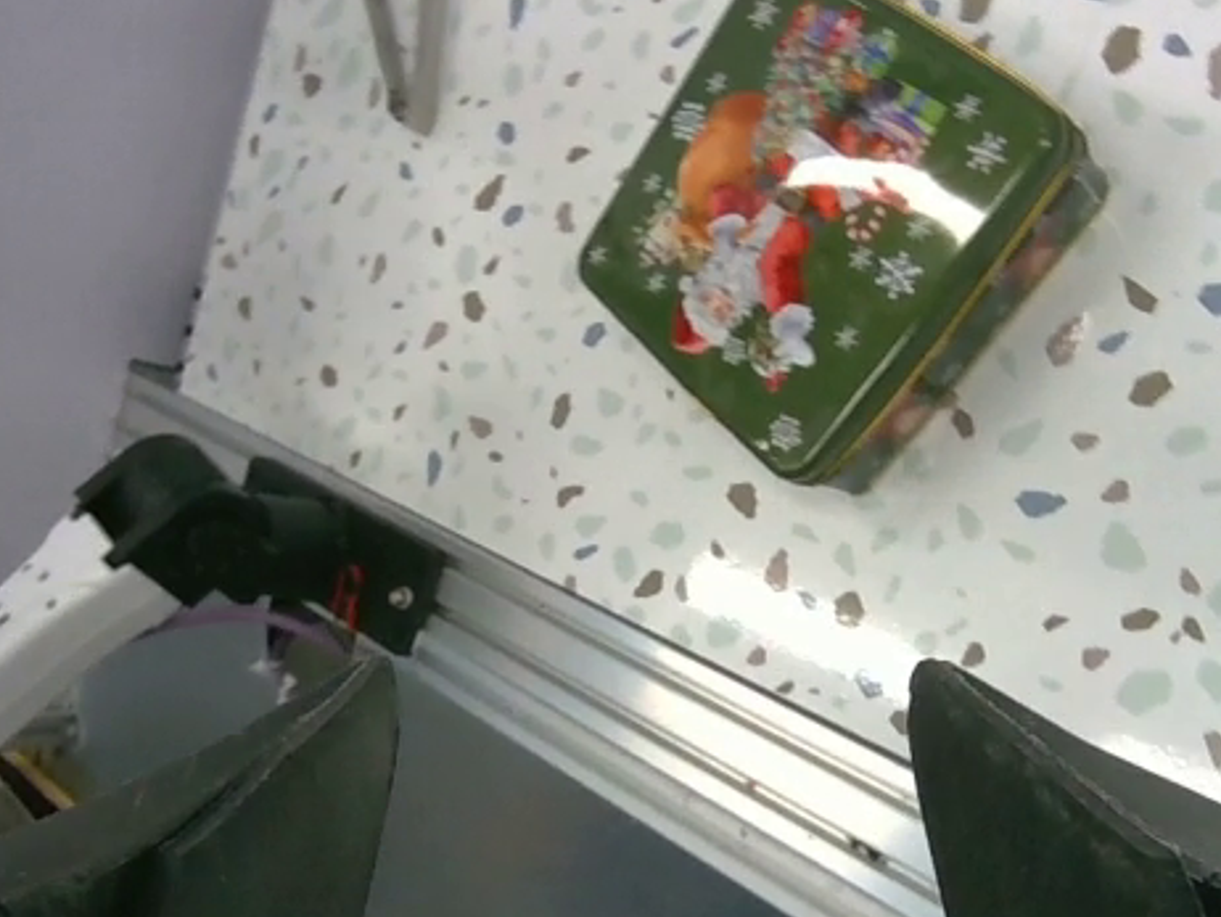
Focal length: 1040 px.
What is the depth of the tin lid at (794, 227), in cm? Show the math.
Physical size ≈ 16.7 cm
Endpoints: (683, 381), (938, 31)
Apparent size = √((938 − 683)² + (381 − 31)²) = 433 px
Depth = focal length × physical size ÷ apparent size = 1040 × 16.7 ÷ 433 = 40.1 cm
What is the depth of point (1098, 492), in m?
0.415
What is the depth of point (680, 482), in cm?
53.0
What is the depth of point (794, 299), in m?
0.422
